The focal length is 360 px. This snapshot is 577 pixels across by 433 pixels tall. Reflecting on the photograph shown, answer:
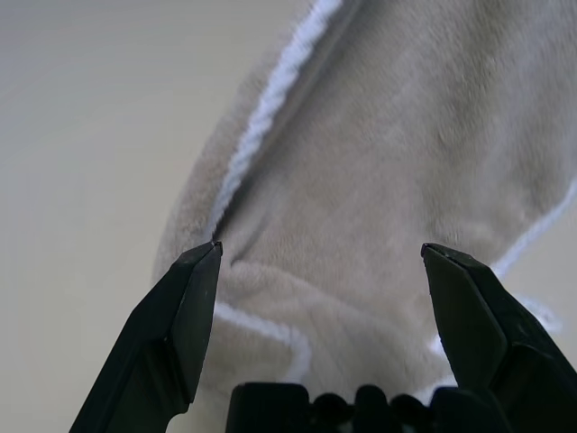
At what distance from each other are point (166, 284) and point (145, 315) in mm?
11

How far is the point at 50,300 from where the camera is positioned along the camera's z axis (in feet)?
0.822

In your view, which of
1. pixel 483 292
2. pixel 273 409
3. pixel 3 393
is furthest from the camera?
pixel 3 393

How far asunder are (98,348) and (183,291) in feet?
0.588

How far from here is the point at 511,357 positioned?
0.246 ft

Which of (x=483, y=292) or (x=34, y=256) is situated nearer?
(x=483, y=292)

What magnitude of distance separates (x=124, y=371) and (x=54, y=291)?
0.238 m

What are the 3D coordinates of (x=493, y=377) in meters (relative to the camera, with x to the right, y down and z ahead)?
(0.045, 0.035, 0.078)

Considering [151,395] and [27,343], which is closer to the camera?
[151,395]

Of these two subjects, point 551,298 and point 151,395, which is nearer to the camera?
point 151,395

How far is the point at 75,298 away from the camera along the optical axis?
0.250 meters

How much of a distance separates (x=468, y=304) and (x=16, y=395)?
252 millimetres

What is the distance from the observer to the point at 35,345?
0.228m

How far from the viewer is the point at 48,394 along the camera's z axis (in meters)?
0.207

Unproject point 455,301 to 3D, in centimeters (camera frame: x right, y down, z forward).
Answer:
(4.7, 2.3, 9.8)

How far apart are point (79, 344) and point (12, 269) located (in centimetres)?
10.2

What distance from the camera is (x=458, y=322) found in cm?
9.6

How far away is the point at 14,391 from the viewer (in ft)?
0.689

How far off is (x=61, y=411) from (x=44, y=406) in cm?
1.2

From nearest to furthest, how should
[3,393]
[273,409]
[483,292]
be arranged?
[273,409] → [483,292] → [3,393]

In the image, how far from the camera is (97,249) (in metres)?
0.279

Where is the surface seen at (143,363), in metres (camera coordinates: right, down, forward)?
(-0.029, 0.029, 0.070)

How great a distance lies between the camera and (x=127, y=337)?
73 millimetres
